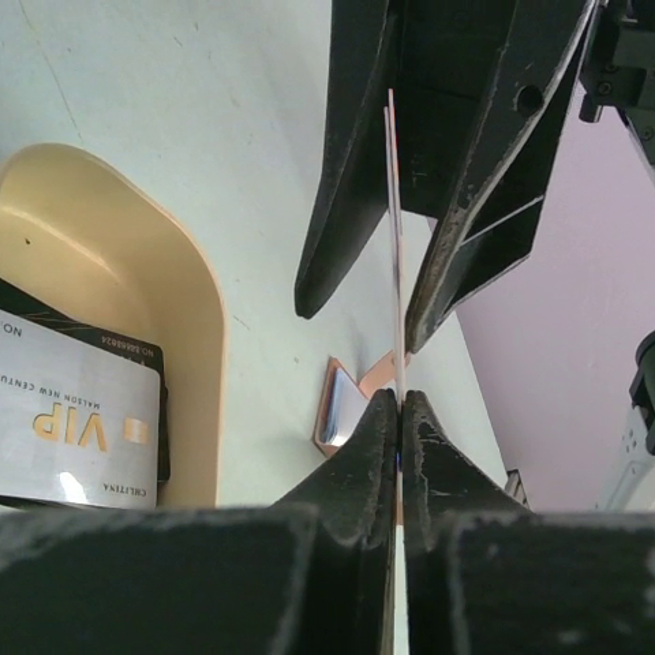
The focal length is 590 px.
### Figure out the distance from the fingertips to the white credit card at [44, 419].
about 11.3 centimeters

